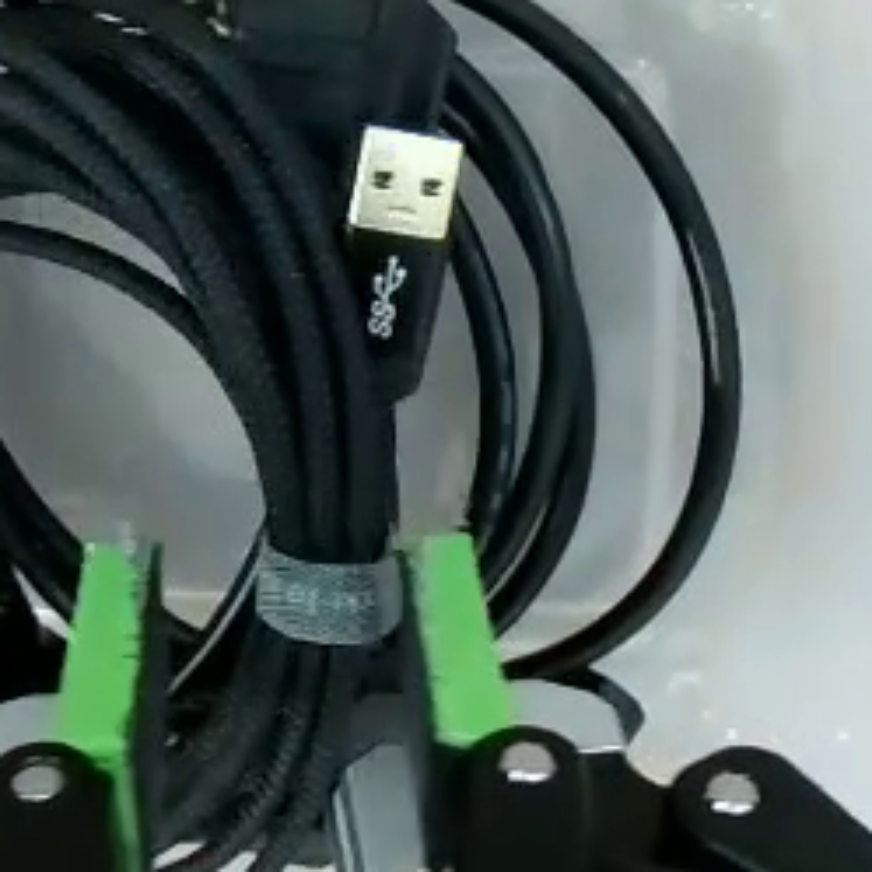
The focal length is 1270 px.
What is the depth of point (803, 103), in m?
0.21
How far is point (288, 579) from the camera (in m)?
0.17
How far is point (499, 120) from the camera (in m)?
0.20
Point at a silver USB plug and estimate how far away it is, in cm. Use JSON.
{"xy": [397, 187], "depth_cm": 17.5}
